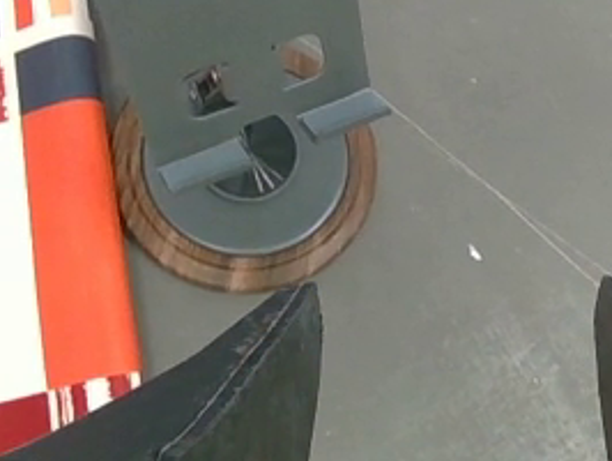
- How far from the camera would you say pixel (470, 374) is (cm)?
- Around 32.3 cm.
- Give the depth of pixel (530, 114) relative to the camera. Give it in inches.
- Around 13.8 in.
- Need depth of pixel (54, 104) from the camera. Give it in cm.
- Around 31.5 cm.
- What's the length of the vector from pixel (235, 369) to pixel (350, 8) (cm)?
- Around 16.8 cm.
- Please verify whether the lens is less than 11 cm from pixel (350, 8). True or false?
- False.
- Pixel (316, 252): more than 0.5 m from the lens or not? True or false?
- False.
